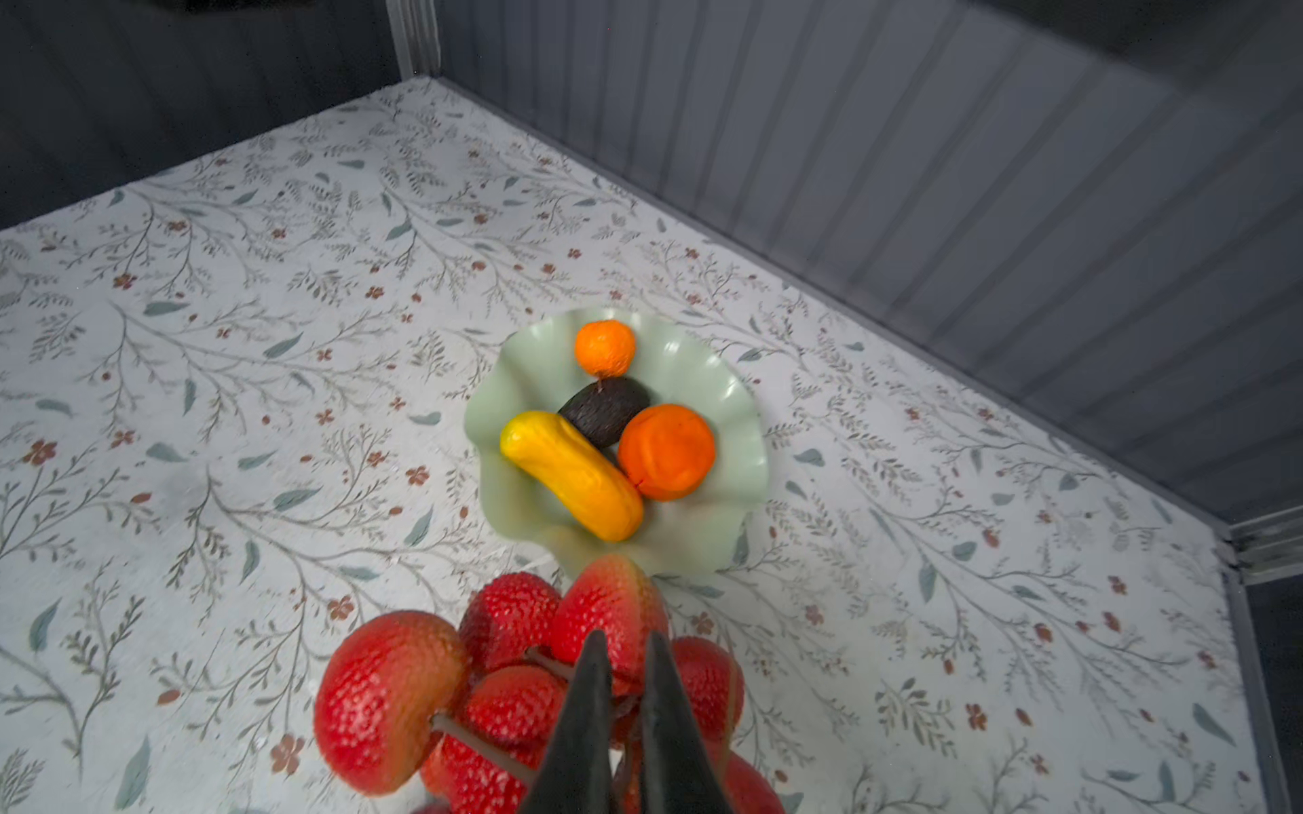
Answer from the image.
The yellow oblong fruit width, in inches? 1.6 inches
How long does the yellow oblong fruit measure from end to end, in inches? 4.5 inches
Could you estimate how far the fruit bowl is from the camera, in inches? 13.1 inches
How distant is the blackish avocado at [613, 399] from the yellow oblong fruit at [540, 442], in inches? 3.1 inches
